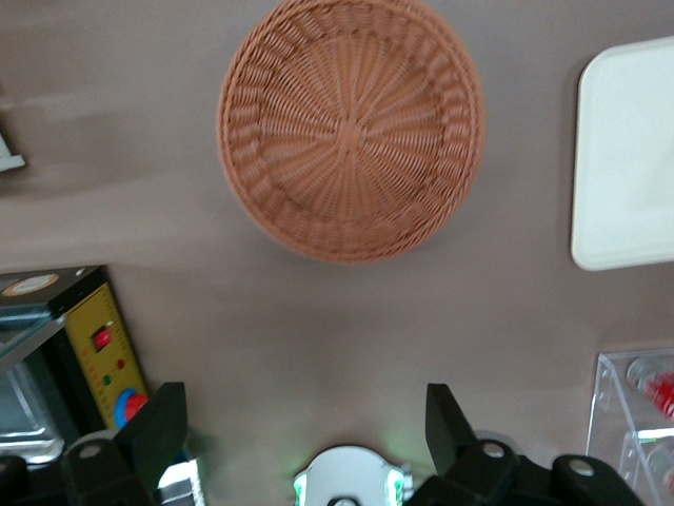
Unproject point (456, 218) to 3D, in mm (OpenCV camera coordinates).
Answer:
(152, -52, 531)

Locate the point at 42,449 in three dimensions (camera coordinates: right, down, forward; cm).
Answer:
(-38.1, 24.5, 52.1)

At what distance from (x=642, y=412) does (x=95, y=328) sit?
0.81m

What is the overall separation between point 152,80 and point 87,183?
16.5 centimetres

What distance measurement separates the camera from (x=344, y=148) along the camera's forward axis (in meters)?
0.49

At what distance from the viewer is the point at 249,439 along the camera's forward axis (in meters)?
0.69

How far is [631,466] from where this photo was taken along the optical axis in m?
0.64

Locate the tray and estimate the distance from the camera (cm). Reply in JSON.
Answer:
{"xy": [632, 159], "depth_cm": 49.3}

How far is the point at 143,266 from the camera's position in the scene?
0.58 meters

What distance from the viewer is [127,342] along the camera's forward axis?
60.9 centimetres

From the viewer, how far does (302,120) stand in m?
0.48

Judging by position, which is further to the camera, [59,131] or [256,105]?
[59,131]

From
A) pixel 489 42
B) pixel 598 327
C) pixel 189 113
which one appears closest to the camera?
pixel 489 42

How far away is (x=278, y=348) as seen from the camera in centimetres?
61.9

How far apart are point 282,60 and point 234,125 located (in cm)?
9.0

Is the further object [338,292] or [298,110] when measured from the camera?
[338,292]

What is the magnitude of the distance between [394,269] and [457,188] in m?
0.15

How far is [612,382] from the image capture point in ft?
2.01

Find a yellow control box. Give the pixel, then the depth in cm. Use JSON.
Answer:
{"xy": [104, 353], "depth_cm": 55.0}

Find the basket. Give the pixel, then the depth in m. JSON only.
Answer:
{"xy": [350, 128], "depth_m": 0.482}
